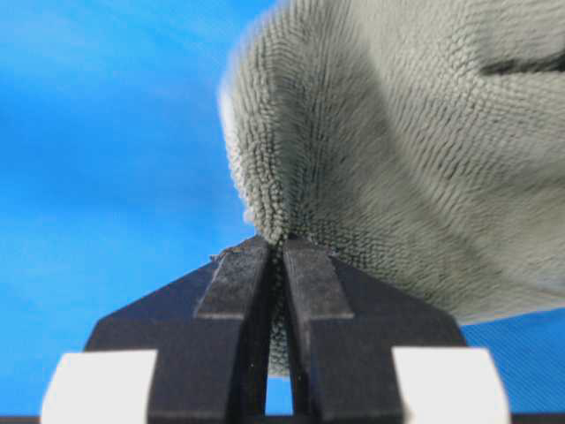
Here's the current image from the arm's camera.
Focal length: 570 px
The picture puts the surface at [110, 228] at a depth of 228 mm.
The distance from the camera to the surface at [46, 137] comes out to 229 mm.
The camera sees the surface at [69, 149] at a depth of 228 mm.
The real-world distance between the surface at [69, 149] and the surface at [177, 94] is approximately 50 mm.
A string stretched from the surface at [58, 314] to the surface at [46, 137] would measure 72 mm.
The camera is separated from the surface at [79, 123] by 227 mm.
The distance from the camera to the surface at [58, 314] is 231 mm.
